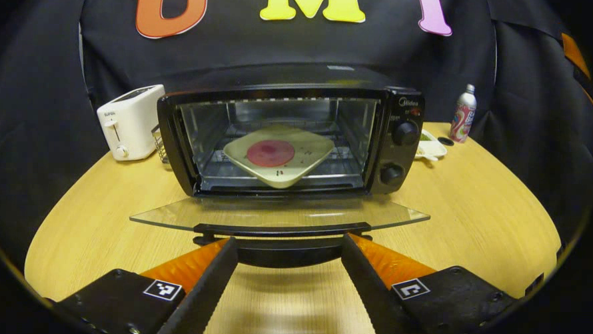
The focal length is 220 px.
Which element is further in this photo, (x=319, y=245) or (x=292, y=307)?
(x=292, y=307)

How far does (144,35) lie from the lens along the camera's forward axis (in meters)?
0.424

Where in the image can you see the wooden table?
(87, 227)

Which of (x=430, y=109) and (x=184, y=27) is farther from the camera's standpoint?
(x=430, y=109)

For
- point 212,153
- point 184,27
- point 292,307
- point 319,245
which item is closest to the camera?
point 319,245

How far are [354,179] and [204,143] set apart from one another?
23.2 cm

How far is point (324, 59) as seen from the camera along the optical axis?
1.837 ft

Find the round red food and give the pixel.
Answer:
[270, 153]

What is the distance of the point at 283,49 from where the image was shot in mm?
534

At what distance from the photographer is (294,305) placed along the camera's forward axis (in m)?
0.186

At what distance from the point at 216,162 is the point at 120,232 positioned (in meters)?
0.219

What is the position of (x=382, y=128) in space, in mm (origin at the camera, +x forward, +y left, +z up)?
(232, -102, 50)

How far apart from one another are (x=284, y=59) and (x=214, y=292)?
635 millimetres

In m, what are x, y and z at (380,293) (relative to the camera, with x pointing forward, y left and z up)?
(0.074, -0.038, -0.065)

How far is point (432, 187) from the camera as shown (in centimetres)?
32.7

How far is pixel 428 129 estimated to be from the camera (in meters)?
0.536

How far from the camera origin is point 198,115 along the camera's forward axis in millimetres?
274

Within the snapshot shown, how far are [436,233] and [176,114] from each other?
15.34 inches

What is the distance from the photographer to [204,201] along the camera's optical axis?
0.315 m
